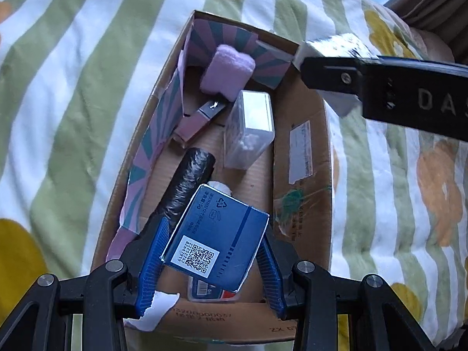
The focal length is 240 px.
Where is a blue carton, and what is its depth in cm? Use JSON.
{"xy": [216, 236], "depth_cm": 9.9}
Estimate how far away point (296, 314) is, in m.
0.065
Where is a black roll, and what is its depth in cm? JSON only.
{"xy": [185, 184], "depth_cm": 23.9}
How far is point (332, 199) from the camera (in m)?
0.185
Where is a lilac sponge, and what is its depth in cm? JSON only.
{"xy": [228, 73], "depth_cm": 26.8}
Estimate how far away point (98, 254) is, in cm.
13.0
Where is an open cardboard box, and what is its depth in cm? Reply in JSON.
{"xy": [304, 141], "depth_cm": 23.8}
